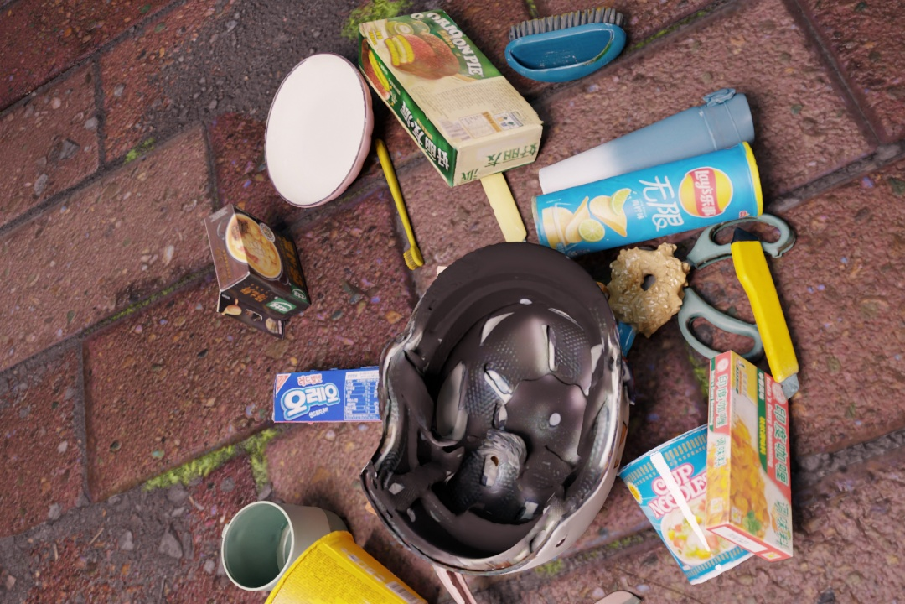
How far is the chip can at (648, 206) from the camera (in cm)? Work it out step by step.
Edge pixels: (536, 232), (759, 177)
Physical size across the view ≈ 22.1 cm
Size in pixels = √((759 − 536)² + (232 − 177)²) = 230 px
Focal length ≈ 770 px
Distance from the camera = focal length × physical size ÷ size in pixels = 770 × 22.1 ÷ 230 = 74.0 cm
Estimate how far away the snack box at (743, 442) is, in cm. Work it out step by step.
Edge pixels: (743, 358), (749, 551)
Physical size across the view ≈ 15.9 cm
Size in pixels = √((749 − 743)² + (551 − 358)²) = 193 px
Distance from the camera = focal length × physical size ÷ size in pixels = 770 × 15.9 ÷ 193 = 63.4 cm
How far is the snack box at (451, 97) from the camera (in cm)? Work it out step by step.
Edge pixels: (386, 18), (509, 169)
Physical size across the view ≈ 22.3 cm
Size in pixels = √((509 − 386)² + (169 − 18)²) = 195 px
Distance from the camera = focal length × physical size ÷ size in pixels = 770 × 22.3 ÷ 195 = 88.1 cm
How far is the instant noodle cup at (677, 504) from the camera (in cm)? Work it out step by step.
Edge pixels: (660, 444), (726, 571)
Physical size across the view ≈ 12.1 cm
Size in pixels = √((726 − 660)² + (571 − 444)²) = 143 px
Distance from the camera = focal length × physical size ÷ size in pixels = 770 × 12.1 ÷ 143 = 65.2 cm
